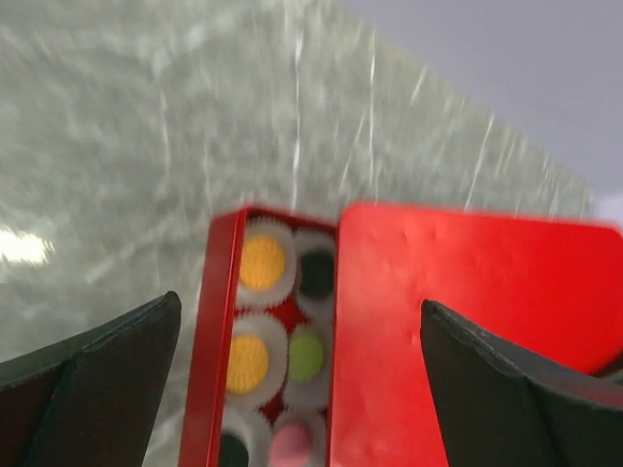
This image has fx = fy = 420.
Still short of the orange swirl cookie seen at (263,259) after the jaws advance 11 cm straight ahead?
(A) No
(B) Yes
B
What's the along-axis gap between the gripper tips and the lid seen at (542,283)?
(A) 7.7 cm
(B) 4.3 cm
A
Which way to the orange swirl cookie seen at (263,259) from the tool tip, left or right?
(A) right
(B) left
B
Where is the lid seen at (542,283) left-right relative to the gripper fingers, and how far?
(A) right by 15.0 cm
(B) left by 15.0 cm
A
